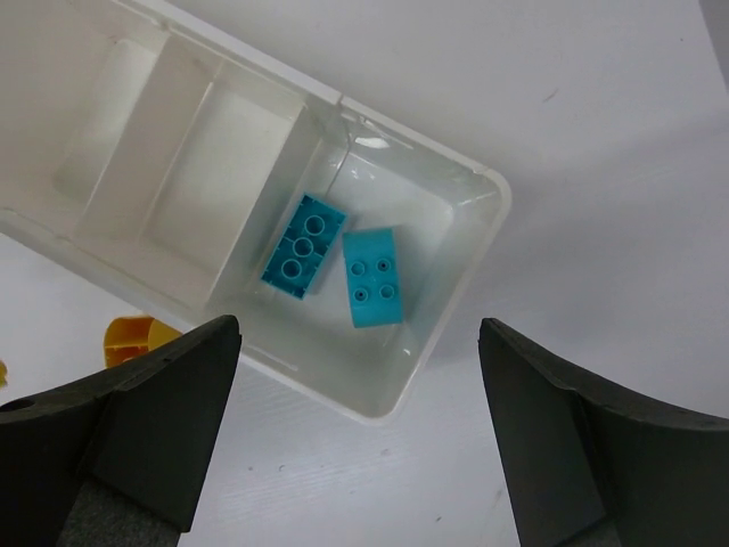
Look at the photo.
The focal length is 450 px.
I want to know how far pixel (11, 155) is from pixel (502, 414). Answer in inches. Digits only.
13.7
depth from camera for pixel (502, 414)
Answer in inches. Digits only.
4.8
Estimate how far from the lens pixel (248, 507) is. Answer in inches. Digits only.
12.9
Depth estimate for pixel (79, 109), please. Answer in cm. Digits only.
32.0
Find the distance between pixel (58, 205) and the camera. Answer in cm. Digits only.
32.0
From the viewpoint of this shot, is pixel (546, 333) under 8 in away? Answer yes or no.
no
